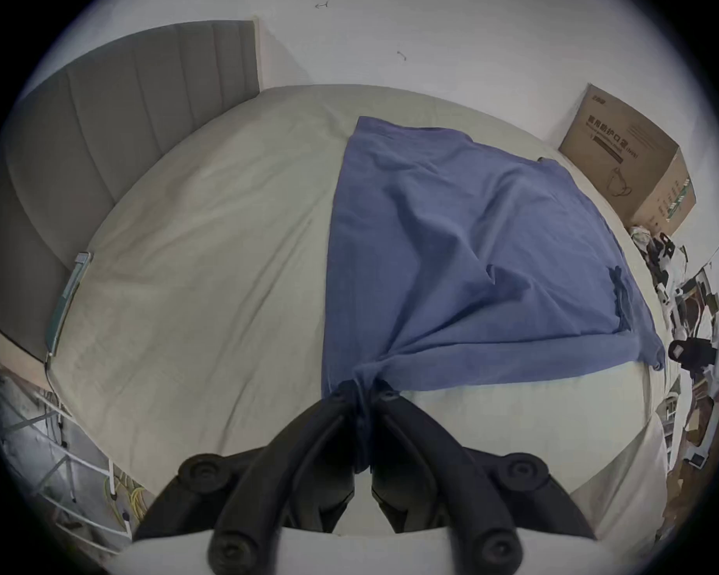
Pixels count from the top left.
Ranking point x=549, y=305 and point x=407, y=146 by distance from the camera, which comes out farther?
[1] point x=407, y=146 [2] point x=549, y=305
-> 1
Let me know the depth of point x=408, y=257.
[1] 32.7 centimetres [2] 18.0 centimetres
-> 2
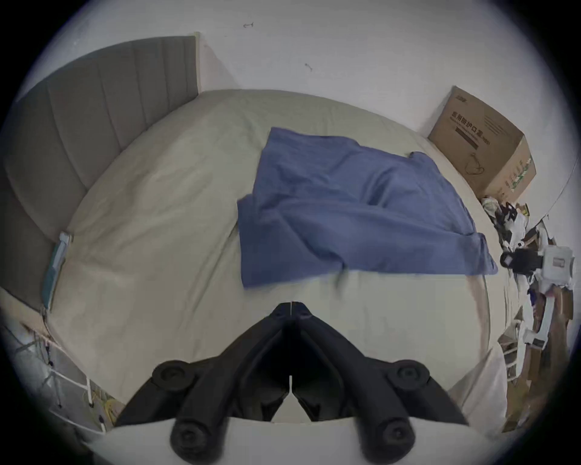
Ranking point x=179, y=130 and point x=372, y=329 by distance from the camera, which comes out farther?
[1] point x=372, y=329 [2] point x=179, y=130
-> 2
Let me know the depth of point x=325, y=92.
[1] 257.9 centimetres [2] 72.3 centimetres [3] 487.0 centimetres [4] 136.6 centimetres
-> 2
